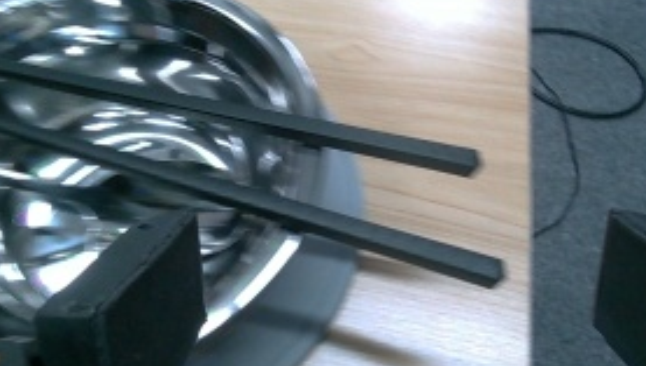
**How far does the camera sit from the point at (145,99)?**
The point at (145,99) sits about 5.9 inches away.

**What's the z-distance of the point at (329,124) from the camera?**
The depth is 5.5 inches.

**Determine the distance from the point at (145,99) to the point at (481,115).**
Around 5.2 inches, point to point.

**From the camera, how far is the point at (271,248)?**
Looks like 4.9 inches.

**Guess how far the point at (411,10) is from the lens.**
The camera is 9.5 inches from the point at (411,10).

**camera to the point at (497,248) distance pls**
I'd say 7.0 inches.

**Who's farther from the camera here, the point at (276,313) or the point at (481,115)?**
I think the point at (481,115).

